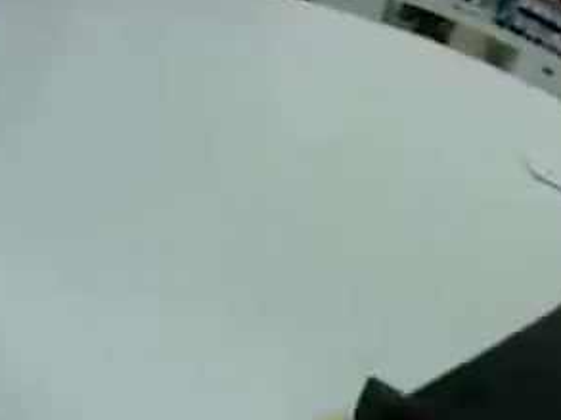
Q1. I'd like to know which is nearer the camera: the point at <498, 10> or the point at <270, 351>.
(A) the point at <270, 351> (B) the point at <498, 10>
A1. A

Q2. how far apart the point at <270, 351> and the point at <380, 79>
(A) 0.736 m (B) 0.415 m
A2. B

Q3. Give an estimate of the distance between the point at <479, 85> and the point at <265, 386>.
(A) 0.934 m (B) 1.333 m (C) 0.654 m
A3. C

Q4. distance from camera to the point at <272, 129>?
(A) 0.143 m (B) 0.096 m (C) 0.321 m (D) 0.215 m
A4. C

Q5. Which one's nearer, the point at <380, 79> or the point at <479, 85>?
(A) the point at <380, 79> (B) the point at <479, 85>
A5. A

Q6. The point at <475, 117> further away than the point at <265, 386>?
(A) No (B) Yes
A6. B

